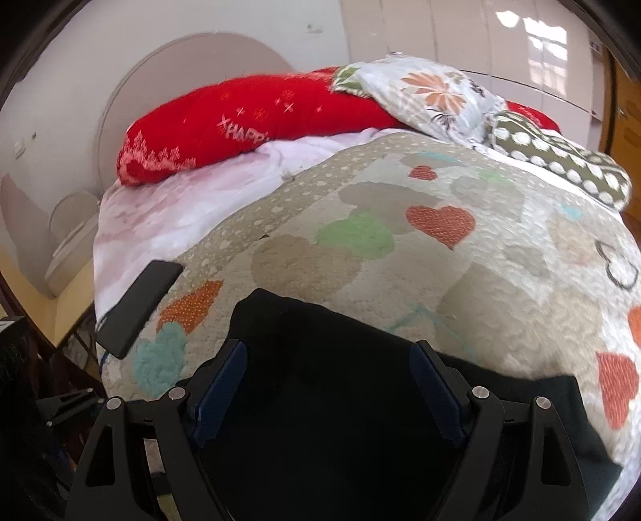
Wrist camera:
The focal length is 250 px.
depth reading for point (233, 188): 46 cm.
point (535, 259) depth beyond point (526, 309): 4 cm.
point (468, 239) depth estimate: 25 cm.
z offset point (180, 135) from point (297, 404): 39 cm.
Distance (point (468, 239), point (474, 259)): 3 cm.
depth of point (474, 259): 23 cm.
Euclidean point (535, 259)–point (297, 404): 29 cm.
